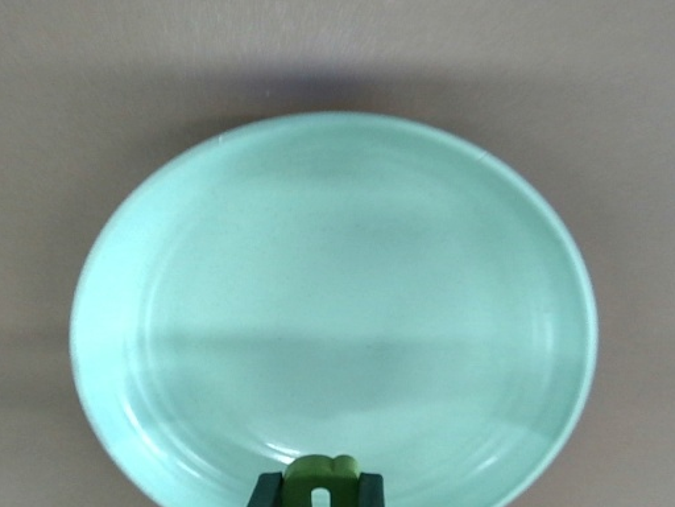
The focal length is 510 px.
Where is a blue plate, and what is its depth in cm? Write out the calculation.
Pixel: (331, 283)
Edge pixels: (73, 309), (596, 335)
Size in the image = sqrt((596 - 73)^2 + (335 - 309)^2) = 524 px
Actual size: about 18.9 cm
Depth = focal length * actual size / size in the image = 510 * 18.9 / 524 = 18.4 cm
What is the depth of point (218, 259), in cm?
19.2
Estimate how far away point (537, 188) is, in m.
0.191
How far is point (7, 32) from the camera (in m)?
0.162
